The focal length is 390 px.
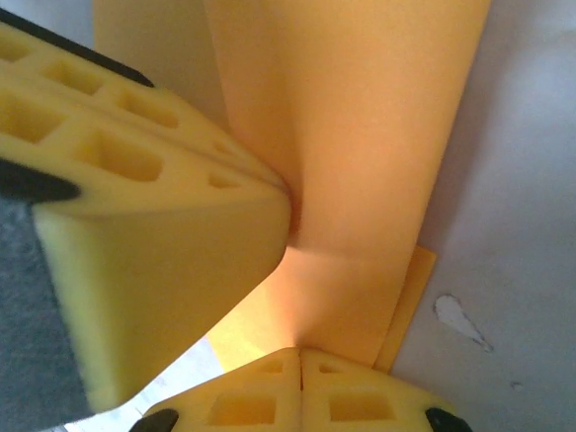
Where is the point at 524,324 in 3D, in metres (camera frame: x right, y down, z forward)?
(0.037, 0.017, 0.060)

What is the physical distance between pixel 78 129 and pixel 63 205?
0.054ft

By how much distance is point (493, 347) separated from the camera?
6.4cm

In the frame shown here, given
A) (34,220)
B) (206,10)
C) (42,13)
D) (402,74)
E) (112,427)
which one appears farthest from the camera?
(112,427)

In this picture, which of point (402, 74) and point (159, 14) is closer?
point (402, 74)

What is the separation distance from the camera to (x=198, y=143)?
66mm

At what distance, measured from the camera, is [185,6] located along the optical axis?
83 millimetres

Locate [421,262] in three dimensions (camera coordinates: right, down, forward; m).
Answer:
(0.023, 0.008, 0.067)

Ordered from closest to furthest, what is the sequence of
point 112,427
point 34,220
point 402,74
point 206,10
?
point 34,220 < point 402,74 < point 206,10 < point 112,427

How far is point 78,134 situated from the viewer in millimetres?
50

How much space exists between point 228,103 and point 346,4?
3.2 centimetres

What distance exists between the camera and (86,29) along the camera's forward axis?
0.110 metres

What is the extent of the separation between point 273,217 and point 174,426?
36 mm

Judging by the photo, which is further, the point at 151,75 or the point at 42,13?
the point at 42,13

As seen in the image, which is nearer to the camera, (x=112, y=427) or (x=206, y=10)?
(x=206, y=10)

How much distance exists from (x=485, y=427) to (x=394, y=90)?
0.062m

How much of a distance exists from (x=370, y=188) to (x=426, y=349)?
0.032 meters

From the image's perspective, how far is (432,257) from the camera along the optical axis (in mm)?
66

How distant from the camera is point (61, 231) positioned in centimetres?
3.8

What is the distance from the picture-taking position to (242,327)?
101 millimetres

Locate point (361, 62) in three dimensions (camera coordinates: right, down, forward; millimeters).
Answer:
(12, -25, 63)

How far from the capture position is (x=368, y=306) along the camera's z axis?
76 millimetres
